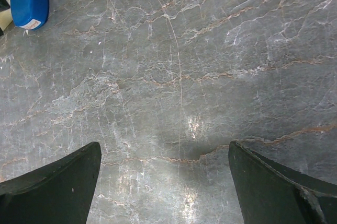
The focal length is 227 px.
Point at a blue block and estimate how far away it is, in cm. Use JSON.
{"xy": [29, 9], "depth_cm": 24.3}
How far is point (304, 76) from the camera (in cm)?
13.4
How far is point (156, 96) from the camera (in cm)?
18.5
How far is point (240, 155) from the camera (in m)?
0.125
